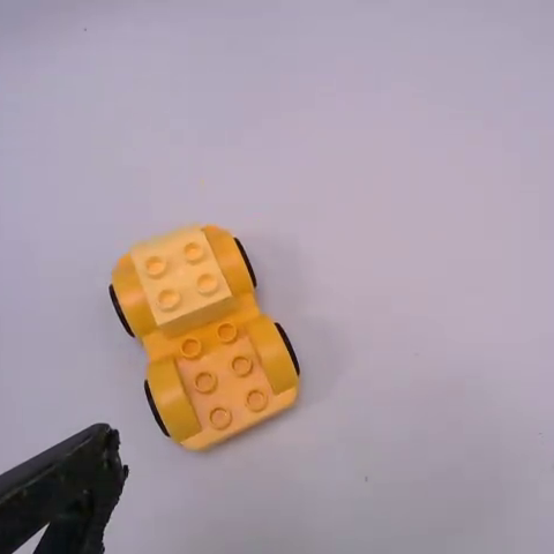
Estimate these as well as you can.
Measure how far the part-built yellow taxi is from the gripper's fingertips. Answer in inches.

4.4

